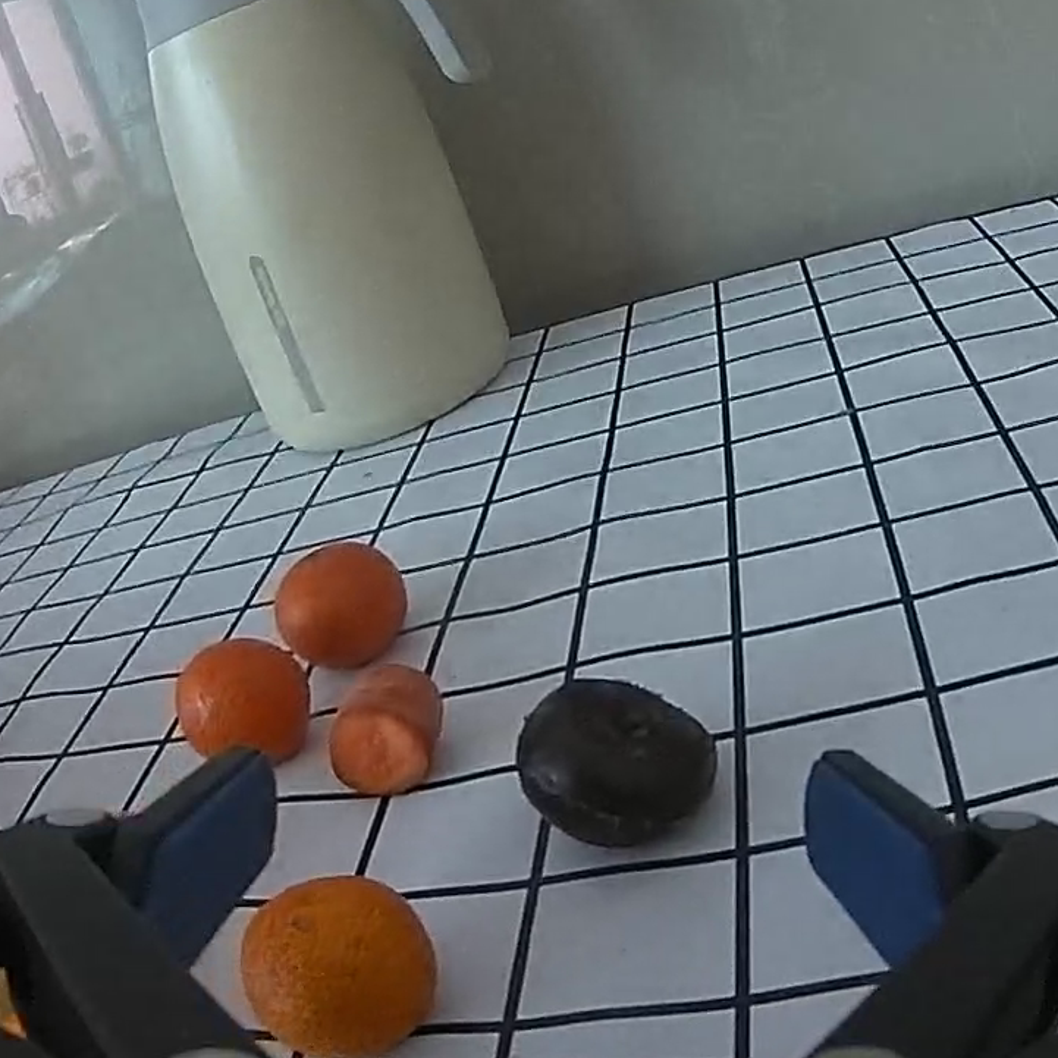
If the dark fruit seen at (611, 759) drifted to the left in the image, would it gain clearance from the cream thermos jug?
no
A caption banner slides in from one edge of the photo. From which edge, bottom or top, must it come to cover the orange seen at (333, 958) before the cream thermos jug?
bottom
Suppose a light puff of air blows the dark fruit seen at (611, 759) slightly toward the camera's right. Do the dark fruit seen at (611, 759) and the orange seen at (333, 958) end up further apart or closer together?
further apart
If a camera held a short fixed distance away must tile images to capture a whole object, which of the dark fruit seen at (611, 759) or the cream thermos jug would need more tiles?
the cream thermos jug
If the goal is to get the orange seen at (333, 958) farther from the photo's vertical midline, should I tap its left or right side?
right
A list sorted from nearest to farthest from the camera puts the cream thermos jug before the dark fruit seen at (611, 759). Is that order wrong or correct?
wrong
